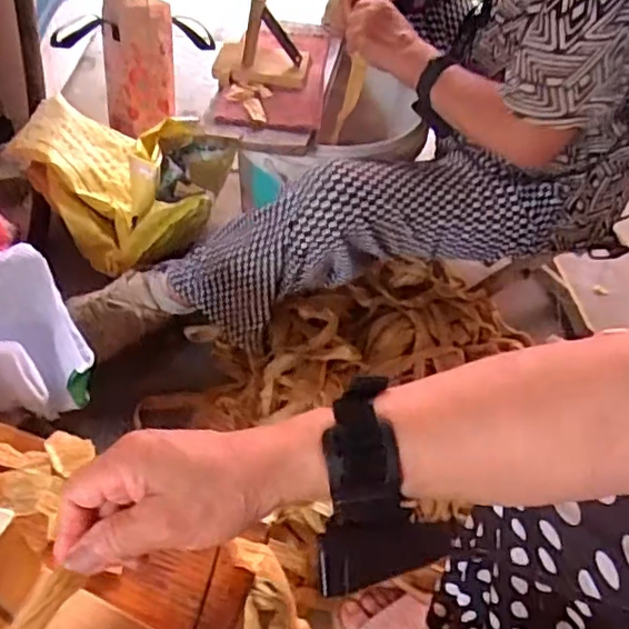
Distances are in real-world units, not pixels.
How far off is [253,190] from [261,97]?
18.1cm

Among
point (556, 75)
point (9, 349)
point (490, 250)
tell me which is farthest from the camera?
point (490, 250)

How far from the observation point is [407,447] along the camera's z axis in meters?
0.356

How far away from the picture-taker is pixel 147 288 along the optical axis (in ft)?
3.247

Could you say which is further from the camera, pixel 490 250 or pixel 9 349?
pixel 490 250

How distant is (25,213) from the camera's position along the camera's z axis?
1261 mm

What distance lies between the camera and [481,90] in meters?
0.822

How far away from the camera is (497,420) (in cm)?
35.3

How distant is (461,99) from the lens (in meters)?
0.830

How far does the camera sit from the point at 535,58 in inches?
29.48

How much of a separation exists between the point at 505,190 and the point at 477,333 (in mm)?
227

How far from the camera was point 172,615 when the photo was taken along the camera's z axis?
0.408 m

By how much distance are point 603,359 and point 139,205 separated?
815 millimetres

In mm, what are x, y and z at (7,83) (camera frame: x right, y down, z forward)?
(-588, -441, 1252)

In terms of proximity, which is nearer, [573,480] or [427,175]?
[573,480]

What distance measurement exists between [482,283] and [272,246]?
433 mm

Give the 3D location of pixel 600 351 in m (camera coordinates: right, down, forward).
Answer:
(0.145, 0.018, 0.354)

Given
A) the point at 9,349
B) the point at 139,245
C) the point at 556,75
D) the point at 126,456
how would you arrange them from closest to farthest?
1. the point at 126,456
2. the point at 556,75
3. the point at 9,349
4. the point at 139,245

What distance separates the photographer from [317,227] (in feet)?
2.615

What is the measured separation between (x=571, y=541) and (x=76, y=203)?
922 millimetres

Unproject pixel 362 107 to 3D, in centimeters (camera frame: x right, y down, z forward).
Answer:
(8.8, -38.3, 123.4)

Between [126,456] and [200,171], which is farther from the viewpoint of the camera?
[200,171]
